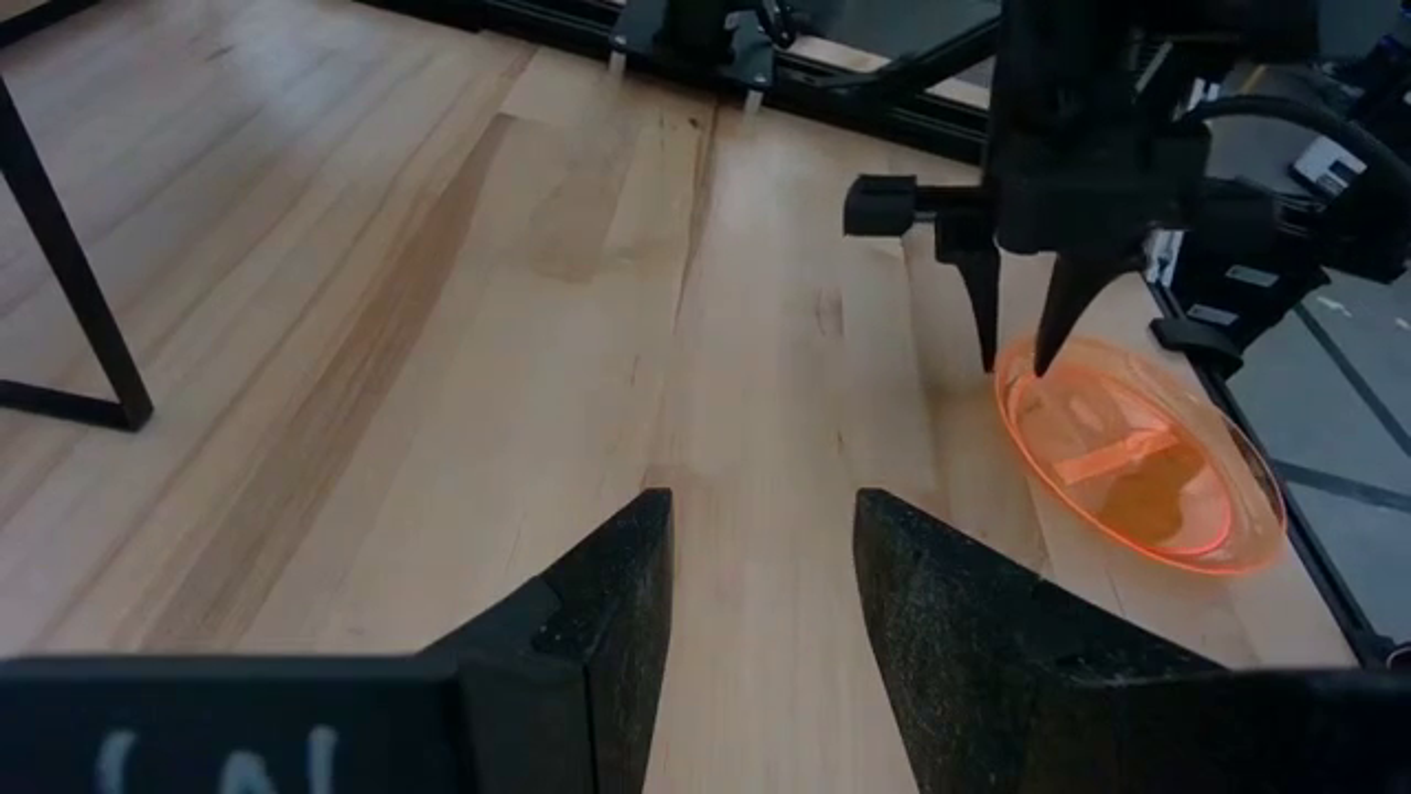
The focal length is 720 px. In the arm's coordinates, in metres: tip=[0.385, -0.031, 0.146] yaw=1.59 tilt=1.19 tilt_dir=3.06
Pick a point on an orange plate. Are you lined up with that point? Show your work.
Orange plate: pixel (1143, 459)
Where the gripper would land if it went straight down: below the picture
Offset right in the picture ≈ 0.260 m
Offset up in the picture ≈ 0.192 m
Picture right, in the arm's axes = (cos(yaw), sin(yaw)) = (cos(1.59), sin(1.59)) = (-0.019, 1.000)
Picture up, in the arm's axes = (-sin(yaw), cos(yaw)) = (-1.000, -0.019)
Move = offset right × picture right + offset up × picture up = 0.260 × (-0.019, 1.000) + 0.192 × (-1.000, -0.019) = (-0.197, 0.256) m
Goal = tip + move = (0.385, -0.031) + (-0.197, 0.256) = (0.188, 0.225) m
Length of the move = √((-0.197)² + 0.256²) = 0.323 m
Lined up (within 0.02 m)? 0.323 ≥ 0.02, so no
